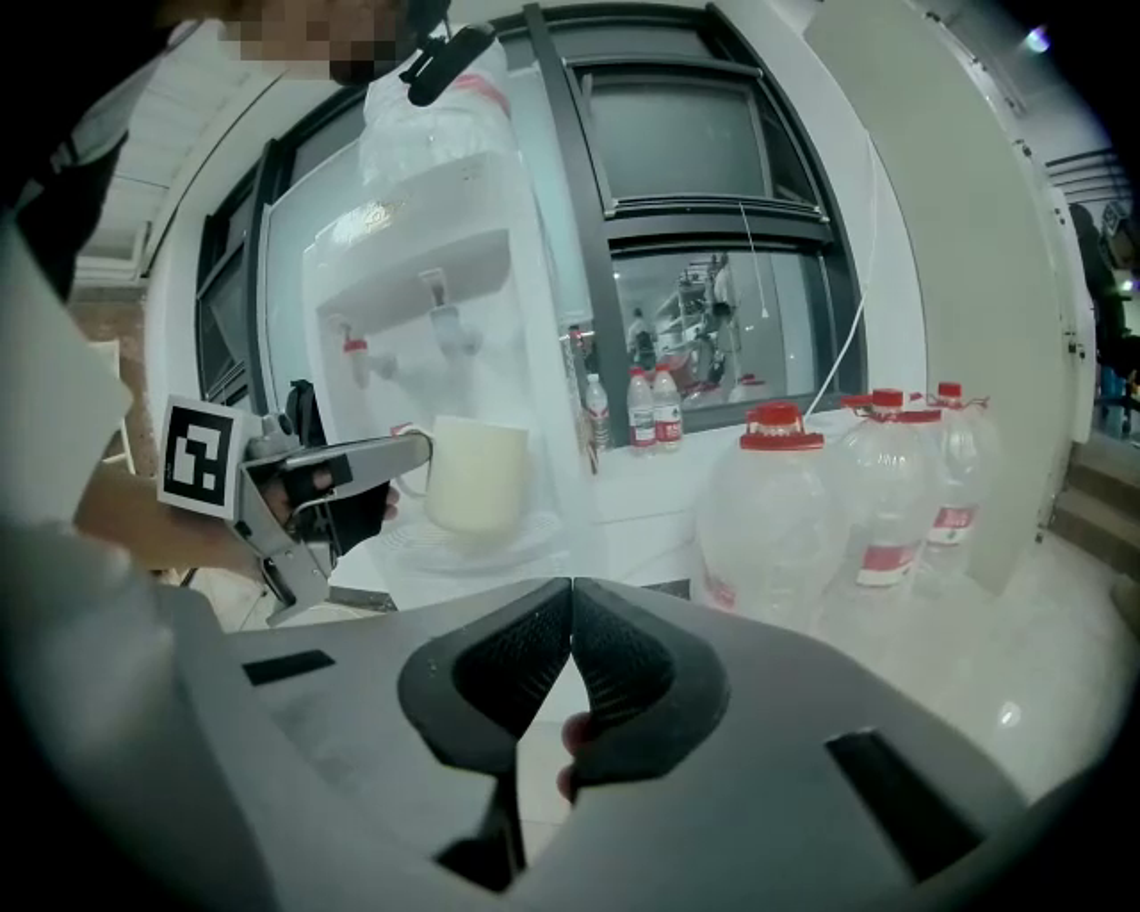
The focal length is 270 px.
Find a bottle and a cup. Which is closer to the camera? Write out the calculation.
Bottle: pixel (667, 399), depth ~ 64.8 cm
Cup: pixel (476, 472), depth ~ 22.1 cm
Comparison: 22.1 < 64.8
Closer to the camera: cup
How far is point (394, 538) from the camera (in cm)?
28.2
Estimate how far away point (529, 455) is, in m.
0.280
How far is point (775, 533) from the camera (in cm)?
31.0
